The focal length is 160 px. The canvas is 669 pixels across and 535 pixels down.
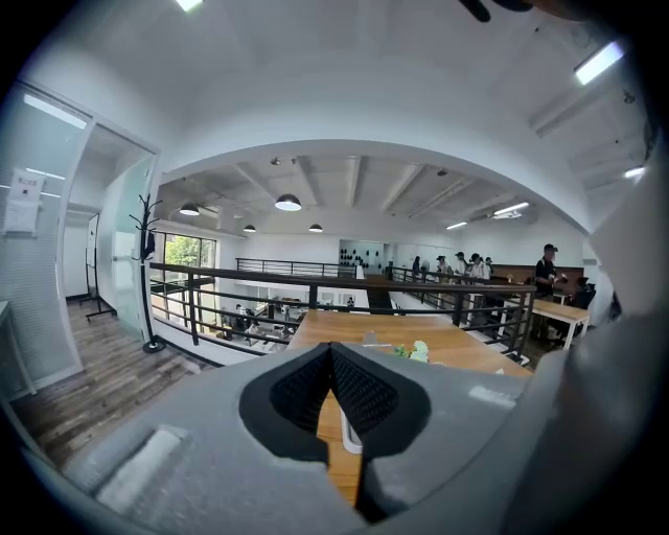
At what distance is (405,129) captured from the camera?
1.131m

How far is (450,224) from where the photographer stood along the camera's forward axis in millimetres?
6249

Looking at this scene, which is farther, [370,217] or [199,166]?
[370,217]

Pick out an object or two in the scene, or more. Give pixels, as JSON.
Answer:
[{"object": "flower", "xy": [418, 353]}, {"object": "person", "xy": [471, 265]}]

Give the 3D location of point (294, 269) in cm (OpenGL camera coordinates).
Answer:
(-190.8, -13.3, -756.9)

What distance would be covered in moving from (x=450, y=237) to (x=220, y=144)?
882.5 centimetres

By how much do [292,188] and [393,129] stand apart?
15.992ft

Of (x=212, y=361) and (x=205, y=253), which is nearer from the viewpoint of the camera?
(x=212, y=361)

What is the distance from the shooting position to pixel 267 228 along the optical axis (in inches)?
283.76

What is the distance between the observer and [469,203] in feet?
14.552

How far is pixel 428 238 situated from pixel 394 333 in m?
7.646

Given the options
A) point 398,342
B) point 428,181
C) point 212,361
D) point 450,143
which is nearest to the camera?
point 398,342

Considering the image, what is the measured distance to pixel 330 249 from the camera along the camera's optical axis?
738.1 cm

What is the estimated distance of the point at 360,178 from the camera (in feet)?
15.288

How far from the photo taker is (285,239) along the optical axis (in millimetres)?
7308

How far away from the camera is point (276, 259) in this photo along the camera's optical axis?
24.459ft

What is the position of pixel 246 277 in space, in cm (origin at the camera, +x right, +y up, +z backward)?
(-80.1, -10.2, -134.4)

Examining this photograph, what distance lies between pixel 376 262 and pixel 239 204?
6.890 meters
